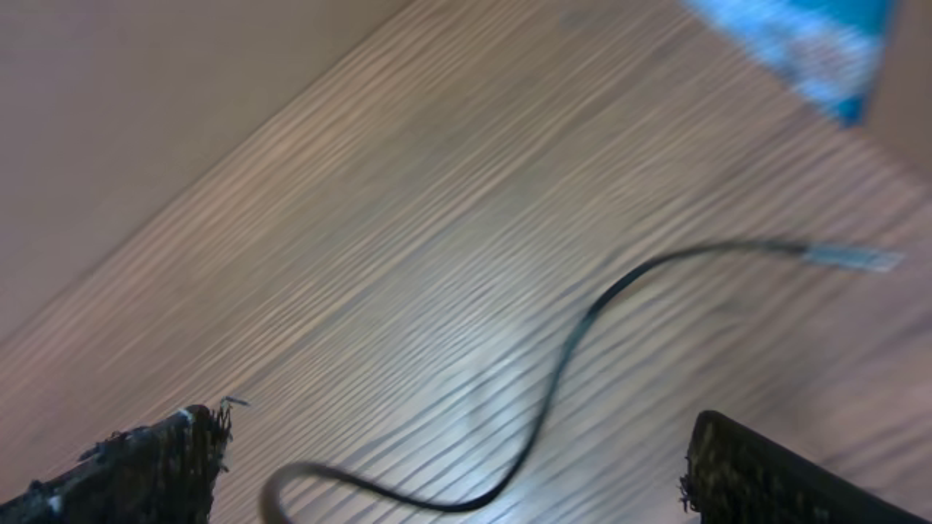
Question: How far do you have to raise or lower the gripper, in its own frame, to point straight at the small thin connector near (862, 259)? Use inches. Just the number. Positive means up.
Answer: -1.3

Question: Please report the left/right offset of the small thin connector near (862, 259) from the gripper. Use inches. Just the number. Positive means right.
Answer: 8.4

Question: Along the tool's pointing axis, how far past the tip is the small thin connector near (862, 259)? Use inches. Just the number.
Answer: 6.1

